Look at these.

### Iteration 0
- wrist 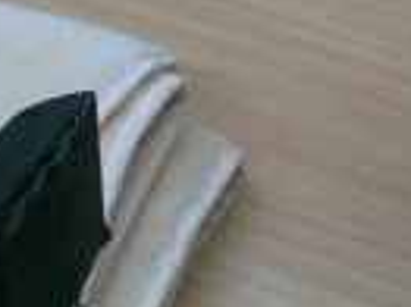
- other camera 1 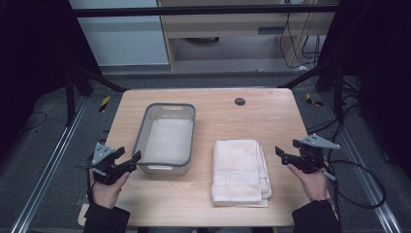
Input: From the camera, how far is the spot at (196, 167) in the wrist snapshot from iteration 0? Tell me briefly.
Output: Roughly 8.4 in from the viewpoint.

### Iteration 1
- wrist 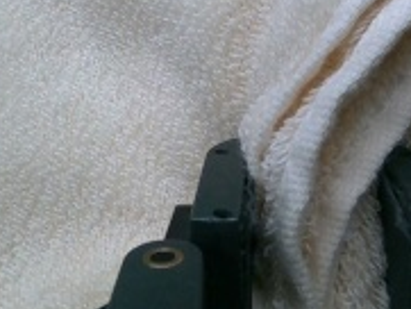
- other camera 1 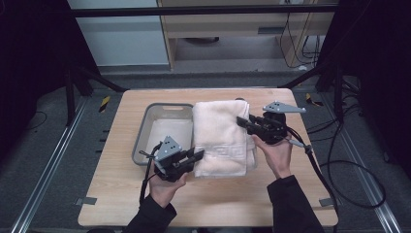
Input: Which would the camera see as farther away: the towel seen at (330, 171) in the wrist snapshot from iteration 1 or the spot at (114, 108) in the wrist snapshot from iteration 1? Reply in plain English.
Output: The spot at (114, 108) in the wrist snapshot from iteration 1, I'd say.

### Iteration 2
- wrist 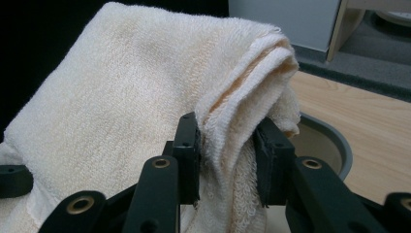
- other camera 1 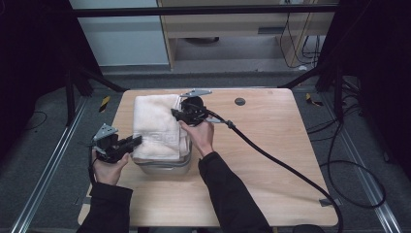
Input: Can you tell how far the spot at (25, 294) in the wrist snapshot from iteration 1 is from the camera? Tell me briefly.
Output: 4.0 in or so.
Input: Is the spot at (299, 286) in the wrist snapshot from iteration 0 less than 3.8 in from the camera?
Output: no
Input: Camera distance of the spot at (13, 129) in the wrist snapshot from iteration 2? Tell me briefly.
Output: Depth: 5.2 in.
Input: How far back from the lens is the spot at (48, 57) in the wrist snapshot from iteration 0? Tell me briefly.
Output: Somewhere near 8.2 in.
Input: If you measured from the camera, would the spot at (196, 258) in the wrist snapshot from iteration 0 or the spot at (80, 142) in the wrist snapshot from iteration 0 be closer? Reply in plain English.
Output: Going with the spot at (80, 142) in the wrist snapshot from iteration 0.
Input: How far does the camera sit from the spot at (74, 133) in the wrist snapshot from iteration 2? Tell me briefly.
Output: Roughly 4.3 in.
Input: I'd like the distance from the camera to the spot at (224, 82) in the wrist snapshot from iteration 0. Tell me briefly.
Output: 10.4 in or so.
